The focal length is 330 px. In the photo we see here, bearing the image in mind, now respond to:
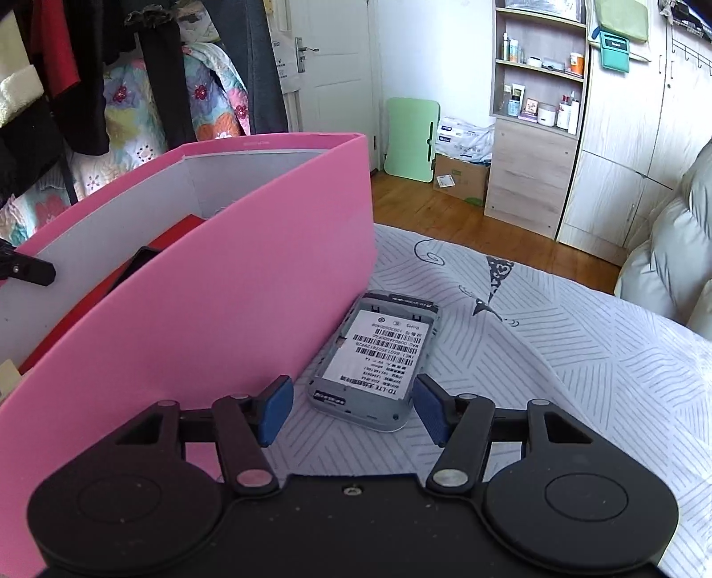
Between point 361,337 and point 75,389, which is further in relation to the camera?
point 361,337

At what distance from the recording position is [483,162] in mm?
1689

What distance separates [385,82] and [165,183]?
7.123 ft

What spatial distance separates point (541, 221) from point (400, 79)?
127.8 cm

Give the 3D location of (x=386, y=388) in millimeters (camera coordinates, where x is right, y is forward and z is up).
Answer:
(18, 171, -42)

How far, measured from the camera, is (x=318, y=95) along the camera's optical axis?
4.935 feet

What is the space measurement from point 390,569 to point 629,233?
1.92 metres

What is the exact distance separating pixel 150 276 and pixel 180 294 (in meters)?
0.01

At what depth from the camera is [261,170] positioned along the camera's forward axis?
0.24 m

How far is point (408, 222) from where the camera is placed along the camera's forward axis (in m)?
1.74

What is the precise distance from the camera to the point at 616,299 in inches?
8.15

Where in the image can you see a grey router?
(378, 360)

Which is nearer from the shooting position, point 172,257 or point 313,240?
point 172,257

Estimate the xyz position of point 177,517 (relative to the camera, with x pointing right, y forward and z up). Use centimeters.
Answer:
(-2.9, 4.2, -3.5)

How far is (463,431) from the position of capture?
0.242 feet

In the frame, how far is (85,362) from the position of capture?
68 mm

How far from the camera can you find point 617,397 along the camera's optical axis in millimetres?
148

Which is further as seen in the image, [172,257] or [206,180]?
[206,180]
